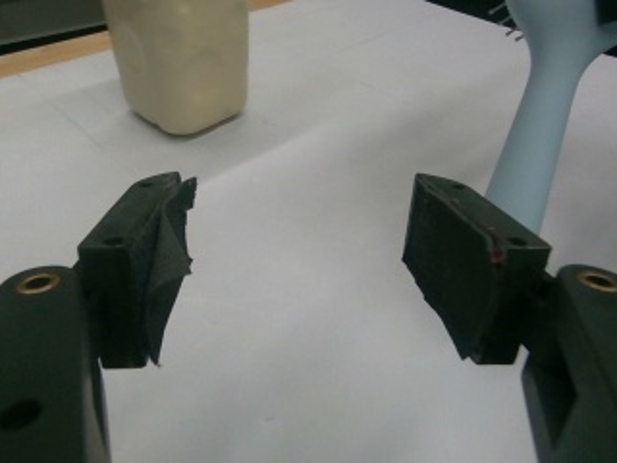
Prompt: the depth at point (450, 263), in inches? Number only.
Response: 4

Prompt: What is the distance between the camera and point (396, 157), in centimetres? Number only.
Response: 33

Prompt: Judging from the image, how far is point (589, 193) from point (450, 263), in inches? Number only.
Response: 11

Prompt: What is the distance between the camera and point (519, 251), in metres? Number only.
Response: 0.08

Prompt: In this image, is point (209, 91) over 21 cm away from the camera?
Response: yep

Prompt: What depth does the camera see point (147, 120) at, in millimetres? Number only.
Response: 318

